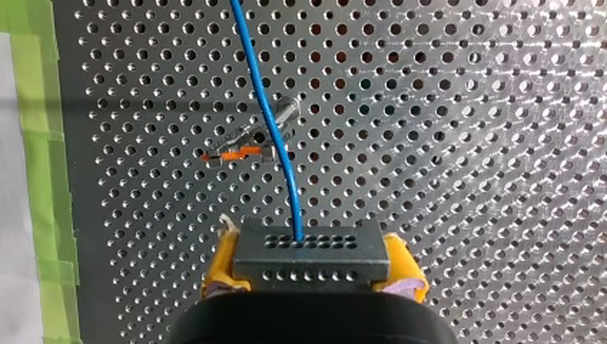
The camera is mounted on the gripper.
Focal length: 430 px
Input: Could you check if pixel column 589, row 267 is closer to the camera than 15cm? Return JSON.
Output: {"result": false}
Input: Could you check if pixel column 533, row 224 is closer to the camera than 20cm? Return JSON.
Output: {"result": false}
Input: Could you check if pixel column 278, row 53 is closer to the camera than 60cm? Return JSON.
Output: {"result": true}
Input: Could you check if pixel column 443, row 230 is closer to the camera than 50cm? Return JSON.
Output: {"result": true}
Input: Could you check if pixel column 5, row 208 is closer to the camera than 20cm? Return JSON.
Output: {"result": false}
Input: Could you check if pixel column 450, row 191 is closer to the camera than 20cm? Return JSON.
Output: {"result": false}
